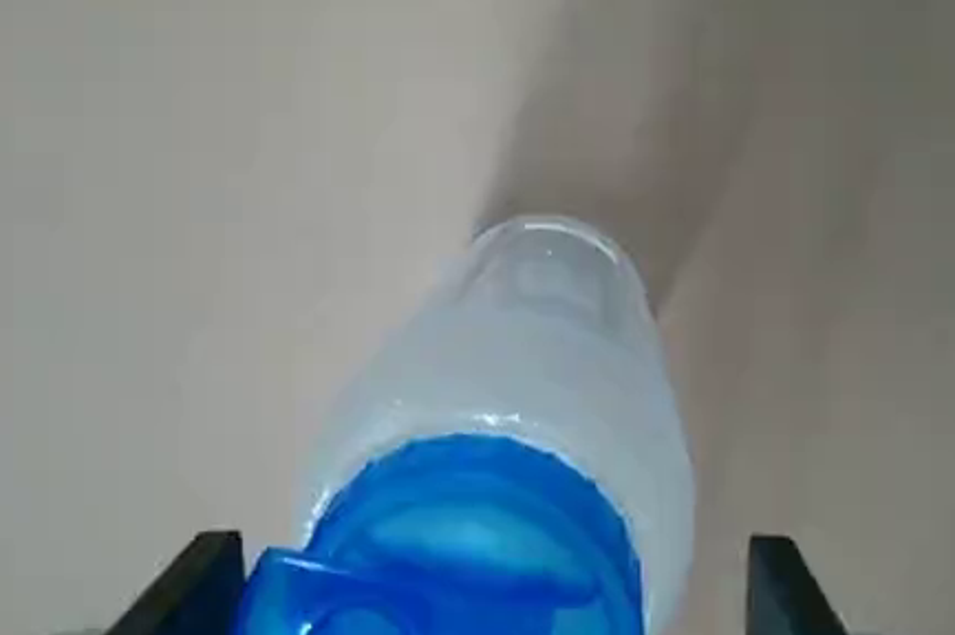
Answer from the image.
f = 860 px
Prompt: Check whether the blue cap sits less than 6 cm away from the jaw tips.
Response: Yes.

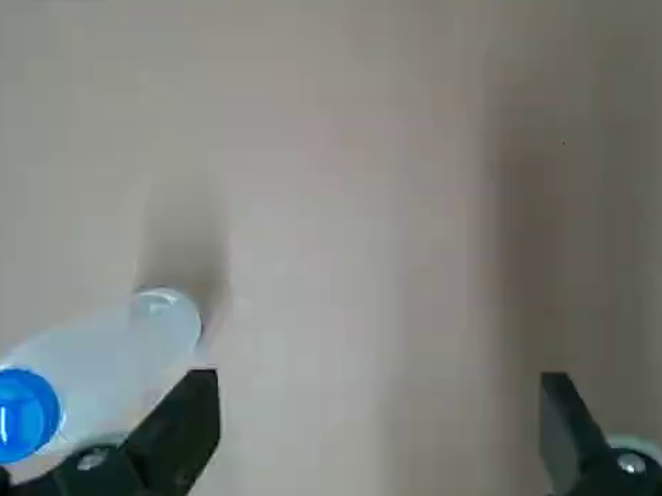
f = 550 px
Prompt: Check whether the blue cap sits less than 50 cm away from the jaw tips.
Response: Yes.

